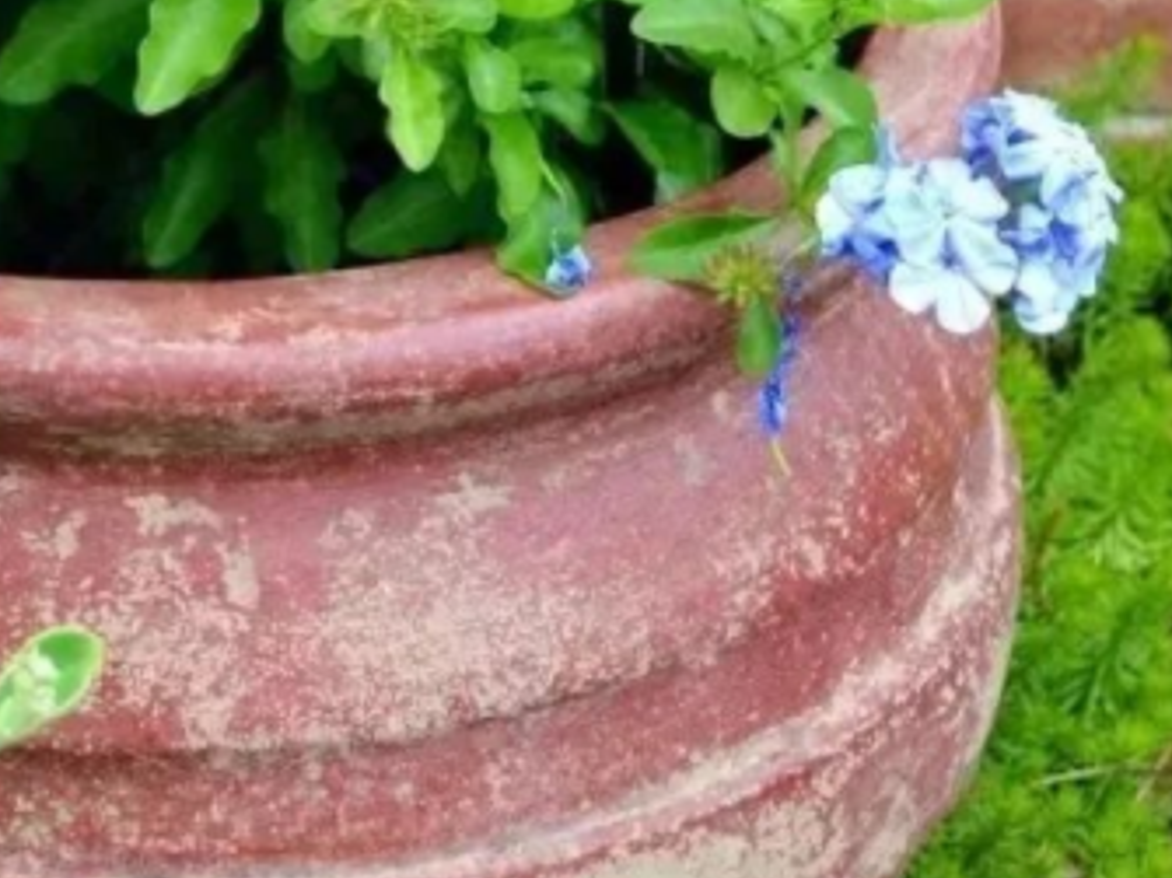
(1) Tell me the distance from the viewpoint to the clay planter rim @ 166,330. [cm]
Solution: 202.1 cm.
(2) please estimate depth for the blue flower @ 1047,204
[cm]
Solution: 207.9 cm.
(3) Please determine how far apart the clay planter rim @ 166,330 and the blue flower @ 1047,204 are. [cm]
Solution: 30.5 cm.
